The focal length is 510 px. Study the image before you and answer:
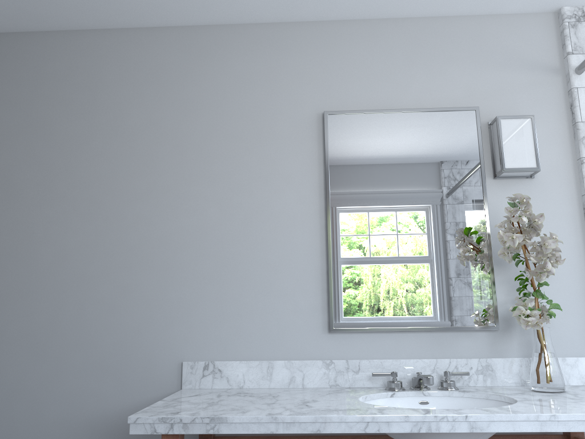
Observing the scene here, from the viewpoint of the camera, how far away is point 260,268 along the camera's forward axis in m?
2.19

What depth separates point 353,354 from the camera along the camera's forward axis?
211cm

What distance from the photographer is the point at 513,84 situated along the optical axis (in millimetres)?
2313

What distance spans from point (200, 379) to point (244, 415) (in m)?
0.66

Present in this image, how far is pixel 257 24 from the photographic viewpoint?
2428 millimetres

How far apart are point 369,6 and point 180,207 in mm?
1252

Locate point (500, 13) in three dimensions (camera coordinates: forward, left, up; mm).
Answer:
(2379, -978, 967)

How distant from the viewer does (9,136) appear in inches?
93.1

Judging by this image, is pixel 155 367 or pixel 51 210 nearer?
pixel 155 367

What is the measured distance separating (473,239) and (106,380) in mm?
1658

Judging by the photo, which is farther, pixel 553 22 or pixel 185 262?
pixel 553 22

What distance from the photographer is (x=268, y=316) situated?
7.06 ft

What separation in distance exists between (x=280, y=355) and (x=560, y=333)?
1.16m

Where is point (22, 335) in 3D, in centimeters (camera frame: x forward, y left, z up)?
(218, 116, -50)

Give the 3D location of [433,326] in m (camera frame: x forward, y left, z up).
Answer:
(2.09, -0.58, -0.44)

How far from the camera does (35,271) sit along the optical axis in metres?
2.23

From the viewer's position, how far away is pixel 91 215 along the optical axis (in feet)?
7.46

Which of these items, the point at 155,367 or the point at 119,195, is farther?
the point at 119,195

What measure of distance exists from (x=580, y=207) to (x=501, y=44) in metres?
0.83

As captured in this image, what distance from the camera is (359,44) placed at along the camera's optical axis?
2.38 metres

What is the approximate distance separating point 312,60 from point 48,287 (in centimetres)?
157
